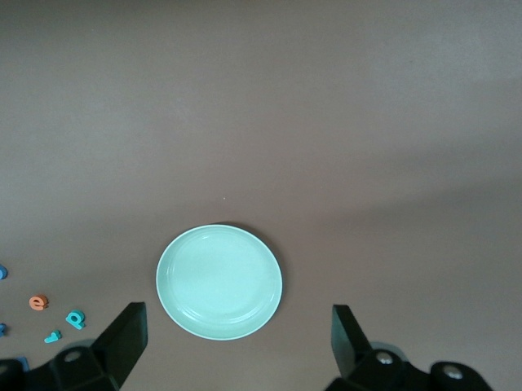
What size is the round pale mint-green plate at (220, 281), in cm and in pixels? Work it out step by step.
Actual span ≈ 19.8 cm
Edge pixels: (157, 282), (281, 282)
Apparent span = 281 − 157 = 124 px
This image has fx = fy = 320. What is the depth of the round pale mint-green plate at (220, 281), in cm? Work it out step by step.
Distance from the camera = focal length × actual span / apparent span = 320 × 19.8 / 124 = 51.1 cm
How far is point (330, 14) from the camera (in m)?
0.425
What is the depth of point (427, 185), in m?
0.468
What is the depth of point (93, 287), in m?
0.532
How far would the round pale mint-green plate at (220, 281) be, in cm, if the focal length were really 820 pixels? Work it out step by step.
Distance from the camera = focal length × actual span / apparent span = 820 × 19.8 / 124 = 130.9 cm
